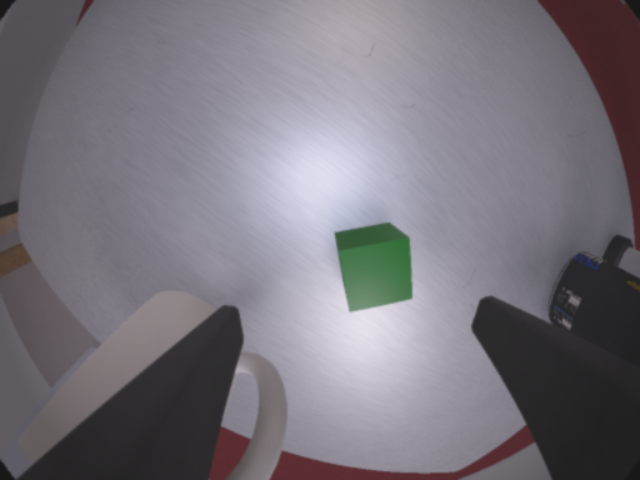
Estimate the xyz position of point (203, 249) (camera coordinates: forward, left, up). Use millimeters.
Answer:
(108, 57, -5)

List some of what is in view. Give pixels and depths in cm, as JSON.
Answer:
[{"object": "cube", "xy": [375, 265], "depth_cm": 8.4}]

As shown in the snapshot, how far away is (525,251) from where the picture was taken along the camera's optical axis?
11.1cm

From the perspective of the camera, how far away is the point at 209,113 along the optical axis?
0.090m

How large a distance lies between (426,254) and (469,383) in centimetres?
12.9

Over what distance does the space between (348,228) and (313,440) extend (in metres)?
0.187

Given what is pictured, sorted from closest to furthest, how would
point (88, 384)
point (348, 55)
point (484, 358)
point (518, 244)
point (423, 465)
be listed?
1. point (88, 384)
2. point (348, 55)
3. point (518, 244)
4. point (484, 358)
5. point (423, 465)

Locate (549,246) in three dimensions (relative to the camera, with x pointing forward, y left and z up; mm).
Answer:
(110, -155, -5)

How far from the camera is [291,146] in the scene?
0.096 metres

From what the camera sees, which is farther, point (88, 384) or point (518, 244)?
point (518, 244)

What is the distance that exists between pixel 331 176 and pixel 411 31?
3.35 inches

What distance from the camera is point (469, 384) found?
0.466 feet

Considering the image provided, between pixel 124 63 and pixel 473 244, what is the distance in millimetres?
219

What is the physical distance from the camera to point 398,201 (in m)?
0.103

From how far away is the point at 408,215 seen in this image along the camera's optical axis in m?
0.105

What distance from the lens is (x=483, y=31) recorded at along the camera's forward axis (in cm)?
7.5

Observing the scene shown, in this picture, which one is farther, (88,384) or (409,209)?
(409,209)

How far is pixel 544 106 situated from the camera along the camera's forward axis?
8.5 centimetres
